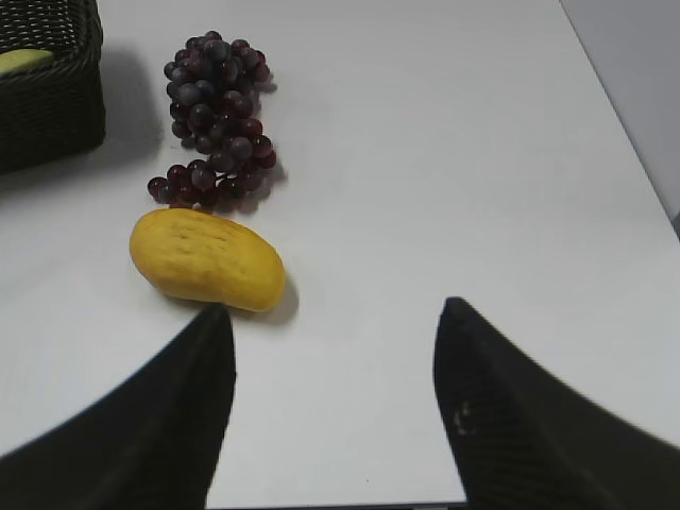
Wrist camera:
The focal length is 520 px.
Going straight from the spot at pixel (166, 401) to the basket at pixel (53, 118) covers 41 cm.
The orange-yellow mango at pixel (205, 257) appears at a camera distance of 33 cm.
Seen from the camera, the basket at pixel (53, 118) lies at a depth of 41 cm.
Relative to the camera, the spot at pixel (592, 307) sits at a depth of 37 cm.
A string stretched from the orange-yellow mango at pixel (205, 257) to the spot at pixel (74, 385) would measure 12 cm.
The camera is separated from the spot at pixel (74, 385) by 34 cm.
